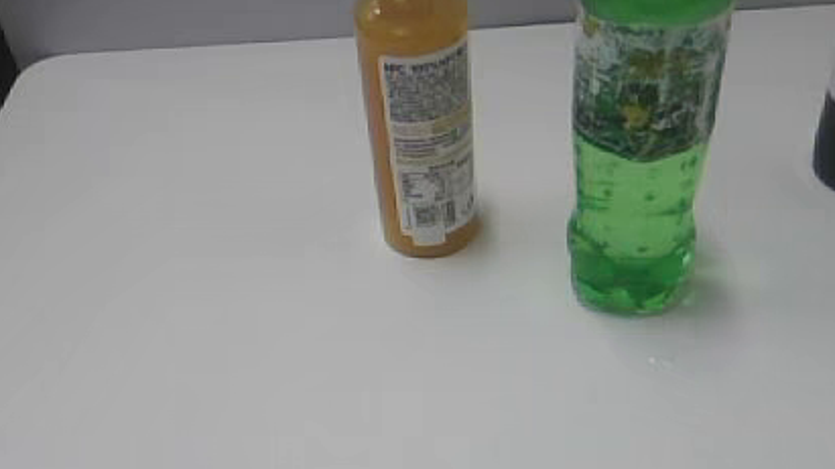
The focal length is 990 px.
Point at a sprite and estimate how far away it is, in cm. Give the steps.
Position in the image: (649, 143)
Opposite edges: (572, 109), (714, 118)
Size in pixels = sqrt((714 - 572)**2 + (118 - 109)**2) = 142 px
Actual size ~ 5.6 cm
Depth = focal length * actual size / size in pixels = 990 * 5.6 / 142 = 39.0 cm
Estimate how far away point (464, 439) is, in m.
0.433
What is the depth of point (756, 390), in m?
0.437
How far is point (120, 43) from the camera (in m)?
0.665
